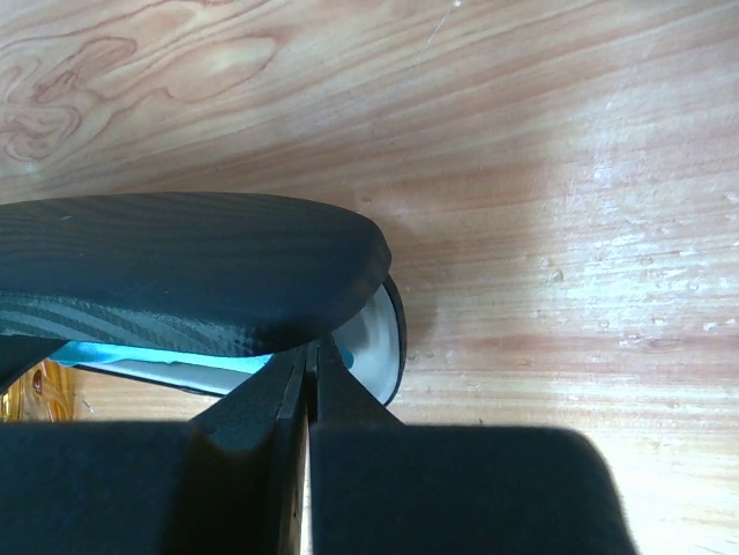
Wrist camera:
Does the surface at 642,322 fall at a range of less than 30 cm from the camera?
yes
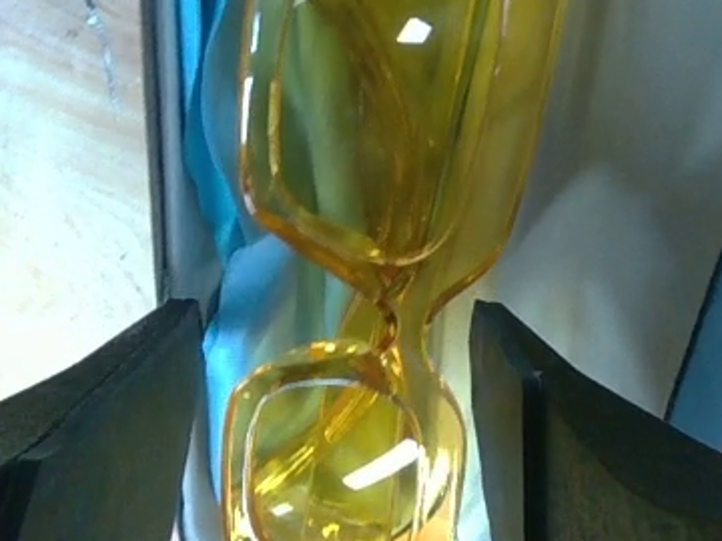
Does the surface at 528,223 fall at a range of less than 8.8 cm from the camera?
no
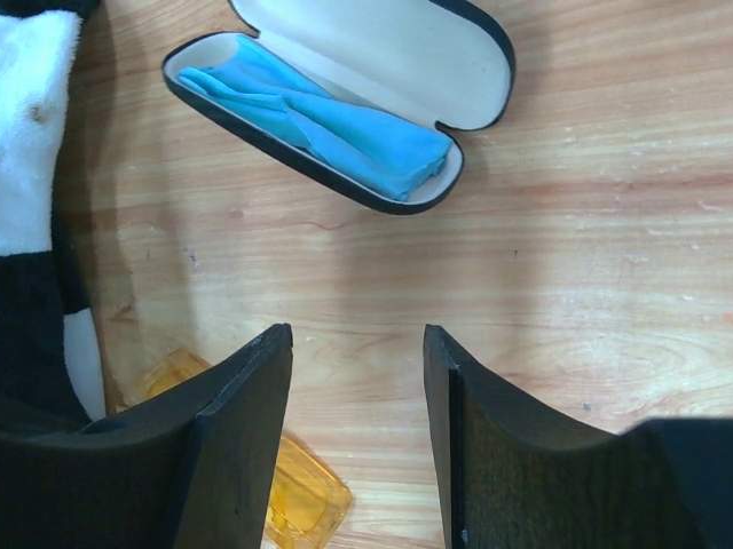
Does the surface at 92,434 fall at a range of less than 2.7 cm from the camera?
no
